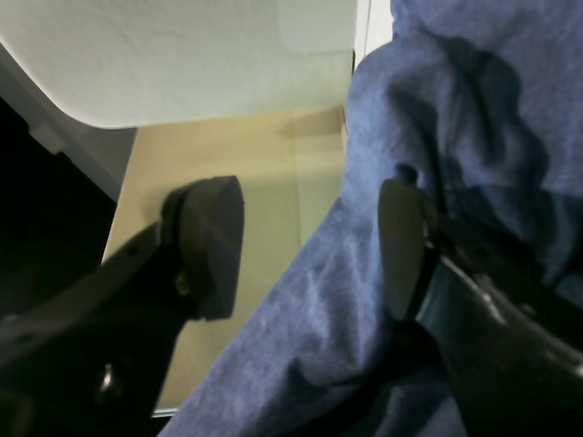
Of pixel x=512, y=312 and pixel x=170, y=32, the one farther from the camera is pixel x=170, y=32.
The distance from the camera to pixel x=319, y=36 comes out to 41.7 centimeters.
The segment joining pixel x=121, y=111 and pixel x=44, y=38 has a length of 12.0 centimeters.
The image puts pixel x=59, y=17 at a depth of 41.6 centimeters.
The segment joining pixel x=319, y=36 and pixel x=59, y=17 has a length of 30.5 centimeters.
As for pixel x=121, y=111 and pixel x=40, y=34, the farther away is pixel x=121, y=111.
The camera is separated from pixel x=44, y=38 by 43.6 centimeters.
